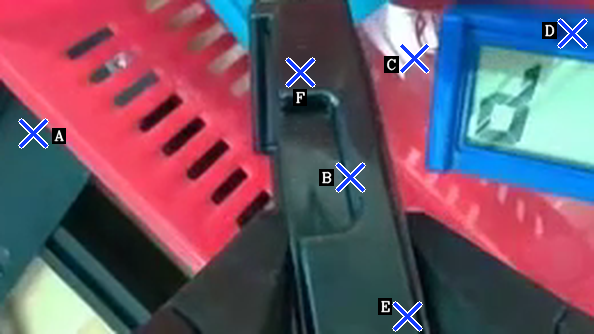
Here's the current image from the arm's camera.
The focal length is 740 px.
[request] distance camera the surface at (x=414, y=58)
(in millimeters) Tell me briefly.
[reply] Roughly 164 mm.
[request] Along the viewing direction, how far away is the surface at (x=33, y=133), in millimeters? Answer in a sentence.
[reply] I'd estimate 202 mm.
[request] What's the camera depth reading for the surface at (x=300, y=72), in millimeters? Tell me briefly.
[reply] 100 mm or so.
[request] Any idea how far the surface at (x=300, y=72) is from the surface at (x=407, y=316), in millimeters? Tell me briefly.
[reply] approx 36 mm
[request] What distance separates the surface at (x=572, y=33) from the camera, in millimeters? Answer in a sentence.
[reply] It's about 137 mm away.
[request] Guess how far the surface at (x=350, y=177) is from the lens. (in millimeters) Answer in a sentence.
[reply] That's 93 mm.
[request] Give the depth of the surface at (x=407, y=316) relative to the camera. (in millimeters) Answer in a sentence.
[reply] It's 82 mm away.
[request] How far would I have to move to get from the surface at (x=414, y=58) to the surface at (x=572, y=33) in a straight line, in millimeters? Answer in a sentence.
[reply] It's about 37 mm.
